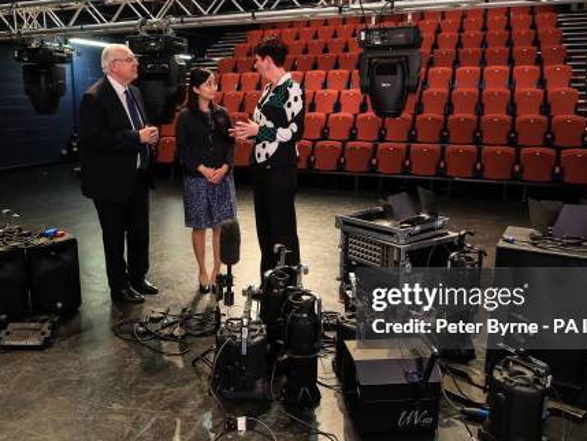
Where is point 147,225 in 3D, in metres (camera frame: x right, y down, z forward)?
(-0.98, 0.03, 3.49)

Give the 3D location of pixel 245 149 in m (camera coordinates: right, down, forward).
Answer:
(-0.70, -1.02, 7.56)

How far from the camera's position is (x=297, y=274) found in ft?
8.05

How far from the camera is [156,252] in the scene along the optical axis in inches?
173

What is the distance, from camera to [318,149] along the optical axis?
730 cm

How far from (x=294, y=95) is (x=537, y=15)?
791 cm

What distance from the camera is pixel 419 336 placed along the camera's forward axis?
2519 millimetres

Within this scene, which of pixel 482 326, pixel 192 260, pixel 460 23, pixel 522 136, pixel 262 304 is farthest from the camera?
pixel 460 23

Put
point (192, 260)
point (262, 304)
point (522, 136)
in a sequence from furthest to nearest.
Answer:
point (522, 136)
point (192, 260)
point (262, 304)

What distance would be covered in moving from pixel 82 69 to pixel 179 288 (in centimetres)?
829

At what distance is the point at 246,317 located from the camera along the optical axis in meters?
2.17

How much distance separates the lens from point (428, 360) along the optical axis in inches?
79.6

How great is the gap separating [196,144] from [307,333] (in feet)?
5.30

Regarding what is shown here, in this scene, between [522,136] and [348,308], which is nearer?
[348,308]

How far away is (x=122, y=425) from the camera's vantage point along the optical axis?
211 centimetres

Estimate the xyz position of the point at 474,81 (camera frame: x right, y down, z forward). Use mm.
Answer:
(2489, -1916, 7287)

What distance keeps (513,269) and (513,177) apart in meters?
4.41

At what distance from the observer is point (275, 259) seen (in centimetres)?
286

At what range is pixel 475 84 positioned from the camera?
726 centimetres

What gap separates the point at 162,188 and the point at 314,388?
569 centimetres

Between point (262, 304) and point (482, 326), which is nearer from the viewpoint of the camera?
point (262, 304)

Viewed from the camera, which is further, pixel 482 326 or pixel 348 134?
pixel 348 134

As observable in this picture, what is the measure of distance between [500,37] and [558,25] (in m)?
2.22
